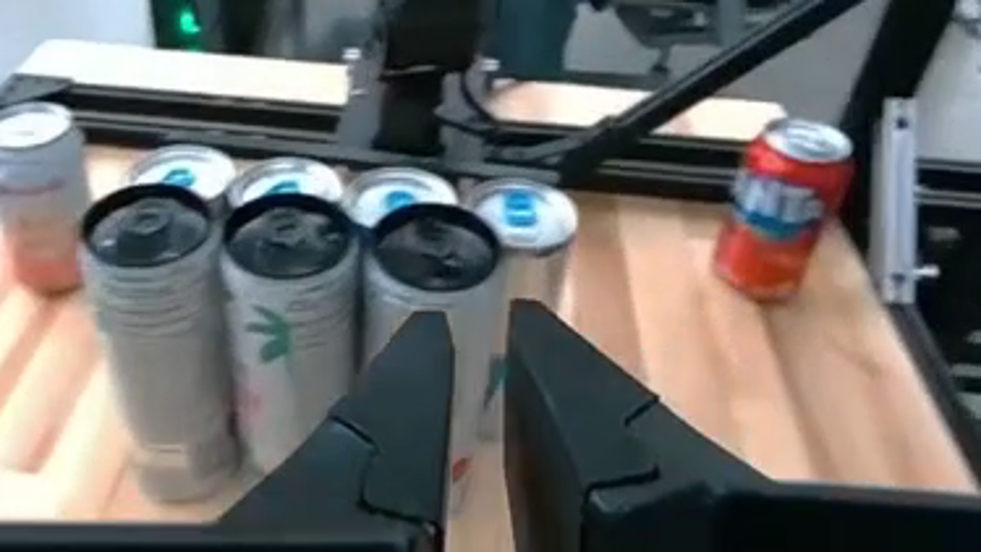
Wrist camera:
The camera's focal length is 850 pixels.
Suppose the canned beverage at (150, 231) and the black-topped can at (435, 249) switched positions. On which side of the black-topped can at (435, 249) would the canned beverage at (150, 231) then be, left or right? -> right
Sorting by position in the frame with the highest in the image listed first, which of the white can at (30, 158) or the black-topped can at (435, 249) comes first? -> the white can
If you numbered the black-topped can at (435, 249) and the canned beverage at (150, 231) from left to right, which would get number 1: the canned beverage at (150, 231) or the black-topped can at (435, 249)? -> the canned beverage
